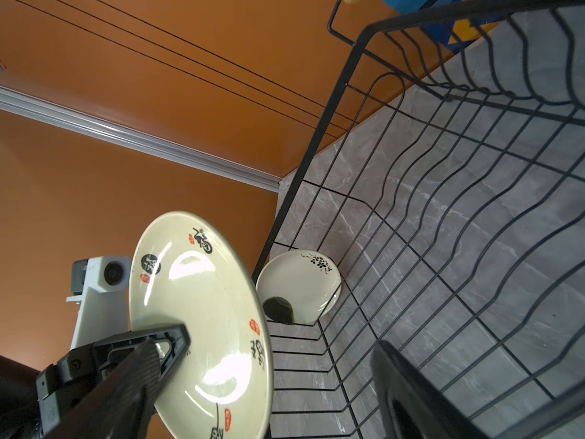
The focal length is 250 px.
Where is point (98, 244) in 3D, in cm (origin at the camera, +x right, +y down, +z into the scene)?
(-54.0, 6.6, 63.1)

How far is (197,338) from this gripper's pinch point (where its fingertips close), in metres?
0.105

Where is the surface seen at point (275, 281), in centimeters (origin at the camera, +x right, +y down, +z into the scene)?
(-3.3, 10.5, 44.6)

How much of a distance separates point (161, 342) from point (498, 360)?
0.303 meters

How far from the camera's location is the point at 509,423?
9.46 inches

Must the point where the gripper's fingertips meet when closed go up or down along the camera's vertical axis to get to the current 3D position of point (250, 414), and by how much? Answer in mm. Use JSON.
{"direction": "down", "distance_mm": 63}

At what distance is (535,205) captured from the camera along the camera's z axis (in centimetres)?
25.4

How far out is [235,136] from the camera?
665 millimetres

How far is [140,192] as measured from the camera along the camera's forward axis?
2.292 ft

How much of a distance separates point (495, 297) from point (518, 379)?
65mm

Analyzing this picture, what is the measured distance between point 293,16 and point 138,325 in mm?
413

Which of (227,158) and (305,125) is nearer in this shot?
(305,125)

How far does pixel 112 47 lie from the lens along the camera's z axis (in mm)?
422

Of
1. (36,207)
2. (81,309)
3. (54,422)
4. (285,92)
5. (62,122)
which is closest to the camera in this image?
(54,422)

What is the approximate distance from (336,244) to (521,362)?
30.0cm

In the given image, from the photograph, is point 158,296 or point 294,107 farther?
point 294,107

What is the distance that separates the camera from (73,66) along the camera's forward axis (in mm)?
471

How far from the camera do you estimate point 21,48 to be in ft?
1.427

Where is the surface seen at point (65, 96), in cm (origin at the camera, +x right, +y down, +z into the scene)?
(-57.6, -29.4, 56.0)

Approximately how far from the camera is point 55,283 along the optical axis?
1.894 ft

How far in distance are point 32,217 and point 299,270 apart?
0.698m

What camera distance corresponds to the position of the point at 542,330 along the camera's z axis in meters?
0.235

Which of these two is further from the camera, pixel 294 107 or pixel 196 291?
pixel 294 107

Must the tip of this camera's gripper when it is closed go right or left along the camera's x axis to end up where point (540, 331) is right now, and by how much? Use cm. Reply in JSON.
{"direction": "right", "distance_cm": 22.0}

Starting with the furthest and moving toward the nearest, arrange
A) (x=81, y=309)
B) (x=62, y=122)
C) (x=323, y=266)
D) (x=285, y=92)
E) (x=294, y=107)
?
1. (x=62, y=122)
2. (x=294, y=107)
3. (x=285, y=92)
4. (x=323, y=266)
5. (x=81, y=309)

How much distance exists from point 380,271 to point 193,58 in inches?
18.83

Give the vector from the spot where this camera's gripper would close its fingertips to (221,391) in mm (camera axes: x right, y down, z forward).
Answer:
(-39, 63, 73)
